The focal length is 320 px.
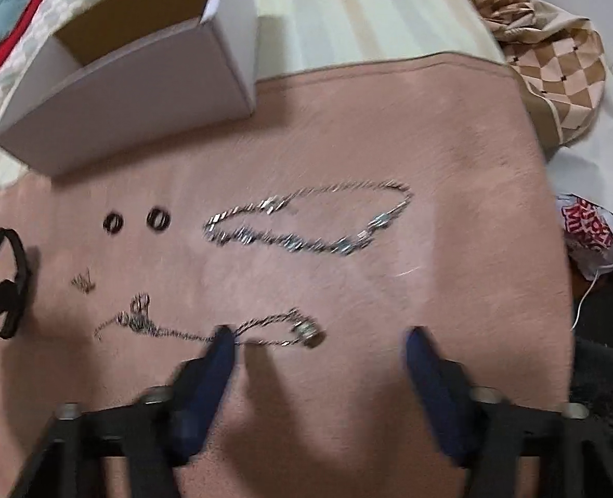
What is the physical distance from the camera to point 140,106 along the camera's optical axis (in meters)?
0.149

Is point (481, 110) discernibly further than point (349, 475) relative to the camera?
Yes

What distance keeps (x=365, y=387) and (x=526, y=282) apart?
89 mm

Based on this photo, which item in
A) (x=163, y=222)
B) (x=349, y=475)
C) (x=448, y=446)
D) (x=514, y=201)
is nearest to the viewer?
(x=448, y=446)

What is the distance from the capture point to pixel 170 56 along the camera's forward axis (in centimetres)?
12.1

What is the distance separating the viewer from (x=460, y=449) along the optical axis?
2.40 inches

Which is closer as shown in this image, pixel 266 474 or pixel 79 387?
pixel 266 474

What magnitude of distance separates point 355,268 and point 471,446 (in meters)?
0.091

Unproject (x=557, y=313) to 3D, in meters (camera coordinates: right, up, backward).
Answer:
(0.120, -0.031, -0.117)

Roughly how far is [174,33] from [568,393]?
245mm

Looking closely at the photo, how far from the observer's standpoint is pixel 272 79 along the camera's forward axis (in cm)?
18.1

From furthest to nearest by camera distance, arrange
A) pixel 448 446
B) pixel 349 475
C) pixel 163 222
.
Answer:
pixel 163 222
pixel 349 475
pixel 448 446

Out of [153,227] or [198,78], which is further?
[153,227]

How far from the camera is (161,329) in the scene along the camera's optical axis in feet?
0.475

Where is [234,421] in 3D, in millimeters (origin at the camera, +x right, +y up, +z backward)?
(-33, -77, -127)

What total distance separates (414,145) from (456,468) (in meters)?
0.158

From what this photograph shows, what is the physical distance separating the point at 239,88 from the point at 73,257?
0.147 metres

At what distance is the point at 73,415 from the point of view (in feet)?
0.195

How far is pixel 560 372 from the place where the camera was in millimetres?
108

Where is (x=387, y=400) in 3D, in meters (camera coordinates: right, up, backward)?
(0.033, -0.063, -0.121)

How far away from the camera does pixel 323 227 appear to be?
5.79 inches

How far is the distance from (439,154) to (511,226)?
52 mm

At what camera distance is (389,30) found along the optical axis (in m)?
0.182
